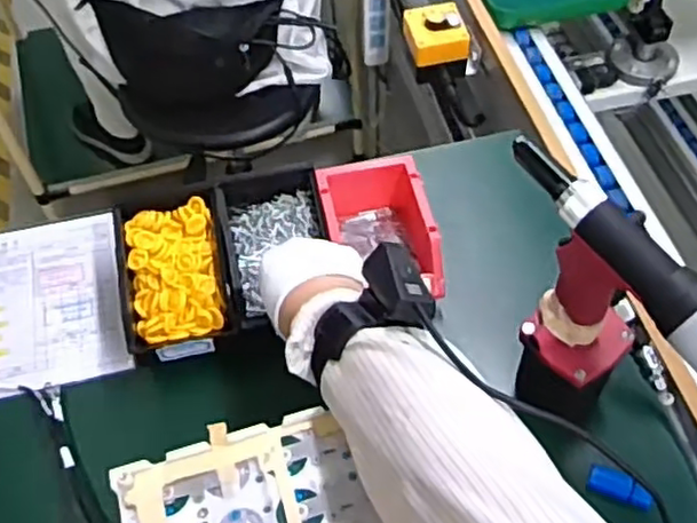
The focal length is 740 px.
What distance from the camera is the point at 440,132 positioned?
4.517ft

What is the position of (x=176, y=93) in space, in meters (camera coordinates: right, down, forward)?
(-0.266, -0.259, 1.192)

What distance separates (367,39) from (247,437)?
115.0cm

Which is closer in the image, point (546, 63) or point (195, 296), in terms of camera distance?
point (195, 296)

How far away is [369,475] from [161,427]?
30.4 cm

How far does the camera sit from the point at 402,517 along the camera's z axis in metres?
0.413

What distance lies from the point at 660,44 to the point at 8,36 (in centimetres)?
174.0

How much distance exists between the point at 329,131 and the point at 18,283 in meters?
1.151

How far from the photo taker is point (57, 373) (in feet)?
2.423

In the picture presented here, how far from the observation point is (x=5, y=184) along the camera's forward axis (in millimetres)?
1948

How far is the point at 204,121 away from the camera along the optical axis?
1.231 meters

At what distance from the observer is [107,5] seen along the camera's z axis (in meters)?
1.114

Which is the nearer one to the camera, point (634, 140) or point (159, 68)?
point (159, 68)

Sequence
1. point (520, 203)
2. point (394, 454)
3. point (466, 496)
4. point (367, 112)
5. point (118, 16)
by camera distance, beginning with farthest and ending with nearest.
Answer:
point (367, 112) > point (118, 16) > point (520, 203) > point (394, 454) > point (466, 496)

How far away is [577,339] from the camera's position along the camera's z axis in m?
0.616

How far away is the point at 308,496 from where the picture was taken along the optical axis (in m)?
0.507

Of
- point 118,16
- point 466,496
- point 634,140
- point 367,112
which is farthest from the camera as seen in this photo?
point 367,112

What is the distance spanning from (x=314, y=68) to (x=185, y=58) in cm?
19.4

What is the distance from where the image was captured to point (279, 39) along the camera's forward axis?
3.858 feet

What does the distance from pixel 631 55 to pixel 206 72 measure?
63.0 centimetres

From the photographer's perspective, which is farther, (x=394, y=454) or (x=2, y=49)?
(x=2, y=49)

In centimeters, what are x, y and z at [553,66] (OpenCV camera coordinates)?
(27.0, -25.3, 98.0)

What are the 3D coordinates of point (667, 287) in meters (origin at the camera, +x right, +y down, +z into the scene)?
(0.219, 0.019, 0.498)
